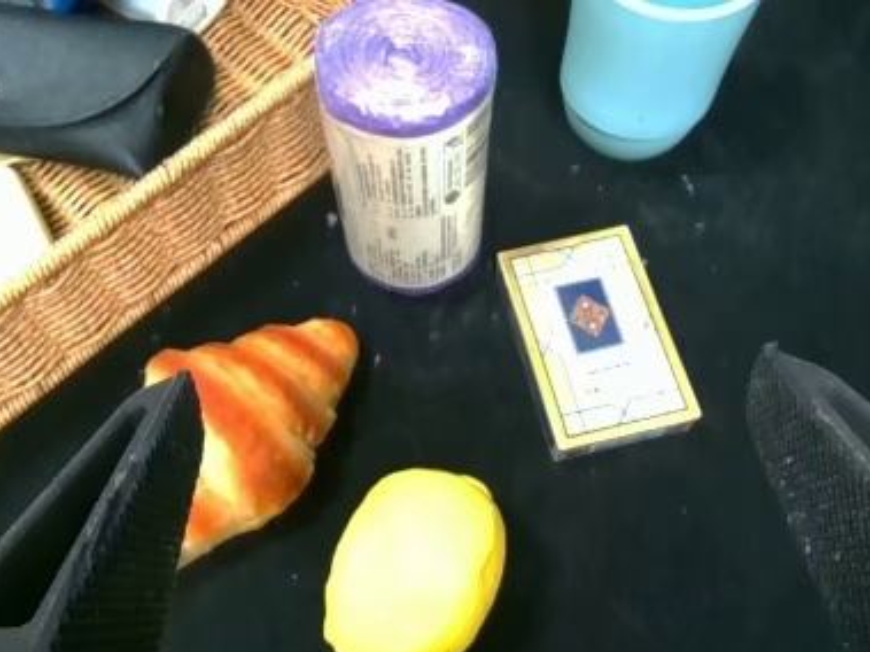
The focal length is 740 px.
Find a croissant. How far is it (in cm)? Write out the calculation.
Location: (269, 377)
Edges: (245, 335), (282, 513)
Apparent size = √((282 − 245)² + (513 − 335)²) = 182 px
Physical size ≈ 7.5 cm
Depth = focal length × physical size ÷ apparent size = 740 × 7.5 ÷ 182 = 30.5 cm
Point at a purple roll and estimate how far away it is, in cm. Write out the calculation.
Location: (407, 49)
Edges: (329, 146), (487, 146)
Apparent size = 487 − 329 = 158 px
Physical size ≈ 5.9 cm
Depth = focal length × physical size ÷ apparent size = 740 × 5.9 ÷ 158 = 27.6 cm
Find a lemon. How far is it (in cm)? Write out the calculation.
Location: (421, 549)
Edges: (341, 539), (487, 612)
Apparent size = √((487 − 341)² + (612 − 539)²) = 163 px
Physical size ≈ 5.6 cm
Depth = focal length × physical size ÷ apparent size = 740 × 5.6 ÷ 163 = 25.4 cm
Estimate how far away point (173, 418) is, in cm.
10.8
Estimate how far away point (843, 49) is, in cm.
39.7
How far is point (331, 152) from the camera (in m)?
0.281
